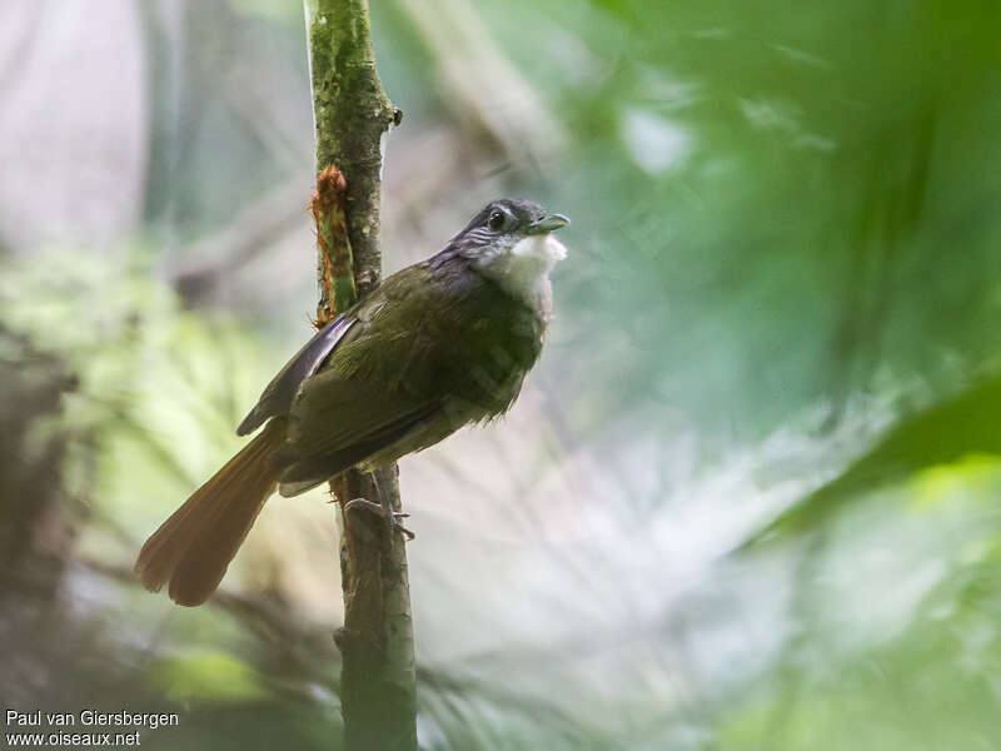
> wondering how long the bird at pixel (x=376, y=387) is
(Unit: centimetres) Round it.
18 cm.
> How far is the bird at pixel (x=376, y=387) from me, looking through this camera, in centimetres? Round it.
Maybe 46 cm.
